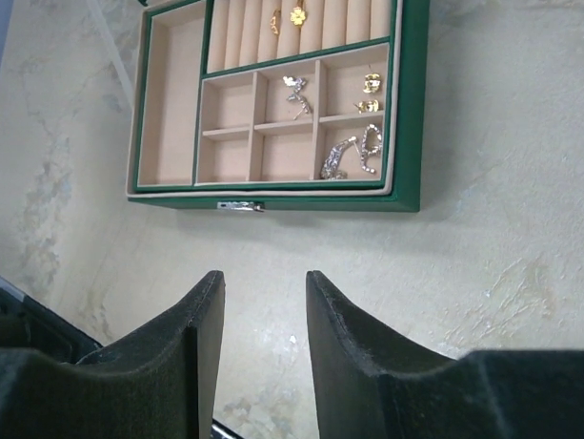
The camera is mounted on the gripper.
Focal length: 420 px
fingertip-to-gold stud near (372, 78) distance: 6.7 in.
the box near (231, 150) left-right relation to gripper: Left.
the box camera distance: 12.5 in.
